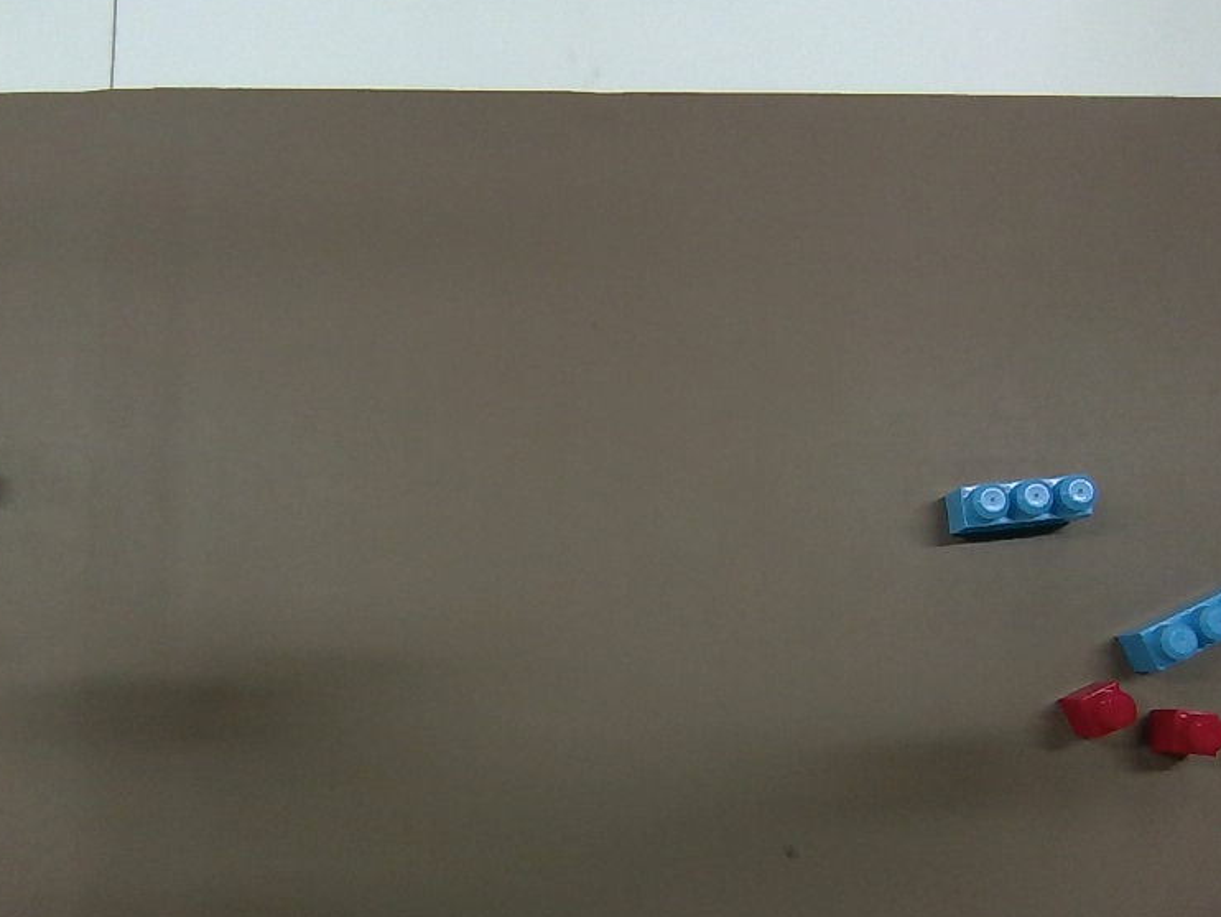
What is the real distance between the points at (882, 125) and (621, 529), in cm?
38.4
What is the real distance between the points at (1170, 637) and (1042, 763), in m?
0.128
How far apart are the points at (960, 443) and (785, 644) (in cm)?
20.8
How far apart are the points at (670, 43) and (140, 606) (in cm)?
61.1
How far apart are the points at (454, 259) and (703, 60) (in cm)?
26.0
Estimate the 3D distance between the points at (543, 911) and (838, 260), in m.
0.547
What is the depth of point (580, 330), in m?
0.882
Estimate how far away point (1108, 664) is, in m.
0.845
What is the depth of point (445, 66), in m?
0.902
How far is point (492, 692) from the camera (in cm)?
84.8
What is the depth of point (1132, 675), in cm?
84.2
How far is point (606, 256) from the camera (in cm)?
88.8
